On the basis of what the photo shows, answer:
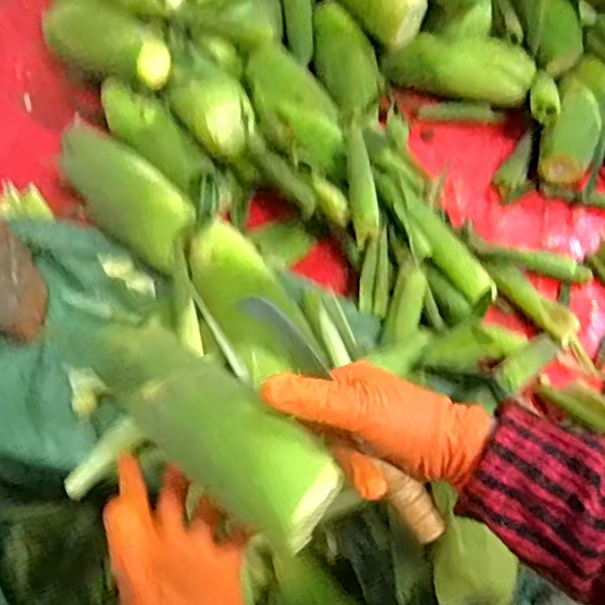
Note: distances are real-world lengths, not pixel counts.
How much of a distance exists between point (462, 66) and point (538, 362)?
1.243 ft

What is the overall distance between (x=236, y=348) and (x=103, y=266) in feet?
0.64

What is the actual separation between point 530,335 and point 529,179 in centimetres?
20.1

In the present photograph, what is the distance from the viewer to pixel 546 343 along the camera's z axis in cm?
65.4

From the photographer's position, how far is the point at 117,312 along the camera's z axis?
681 mm

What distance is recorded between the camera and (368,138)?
0.74m

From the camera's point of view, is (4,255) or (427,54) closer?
(4,255)

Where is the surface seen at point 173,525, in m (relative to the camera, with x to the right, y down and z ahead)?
(-0.096, 0.168, 0.455)

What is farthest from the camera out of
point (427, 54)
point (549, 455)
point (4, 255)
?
point (427, 54)

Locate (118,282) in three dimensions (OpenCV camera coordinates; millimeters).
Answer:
(-195, -13, 696)

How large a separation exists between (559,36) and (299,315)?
0.47 m

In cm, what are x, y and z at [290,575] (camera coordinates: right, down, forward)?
(-1.5, 32.6, 71.6)

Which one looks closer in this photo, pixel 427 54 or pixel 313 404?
pixel 313 404

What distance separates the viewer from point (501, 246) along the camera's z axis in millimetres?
709

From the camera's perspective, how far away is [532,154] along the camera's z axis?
782 mm

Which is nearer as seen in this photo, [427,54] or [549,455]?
[549,455]

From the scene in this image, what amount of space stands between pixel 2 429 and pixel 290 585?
0.36 meters

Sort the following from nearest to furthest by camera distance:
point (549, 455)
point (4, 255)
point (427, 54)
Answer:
point (549, 455), point (4, 255), point (427, 54)

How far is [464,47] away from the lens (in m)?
0.81

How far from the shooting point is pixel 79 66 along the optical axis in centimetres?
77.3

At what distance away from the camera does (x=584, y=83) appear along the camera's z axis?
798mm

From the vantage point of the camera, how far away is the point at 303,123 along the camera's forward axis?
72.7 cm

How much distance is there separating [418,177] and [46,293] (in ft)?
1.38
